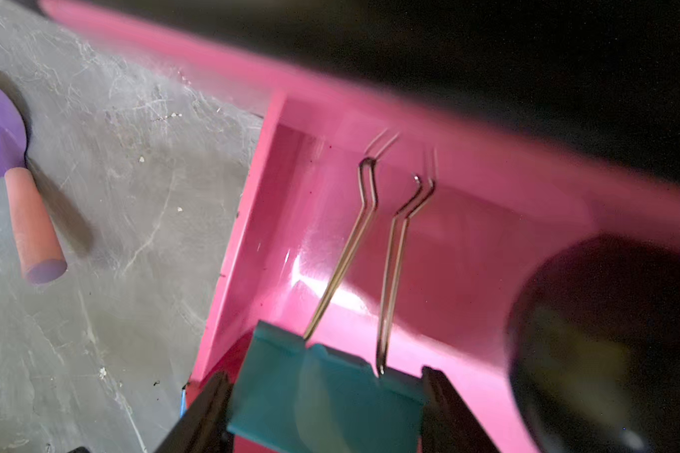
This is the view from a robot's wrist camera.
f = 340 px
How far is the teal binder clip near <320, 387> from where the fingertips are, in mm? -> 12
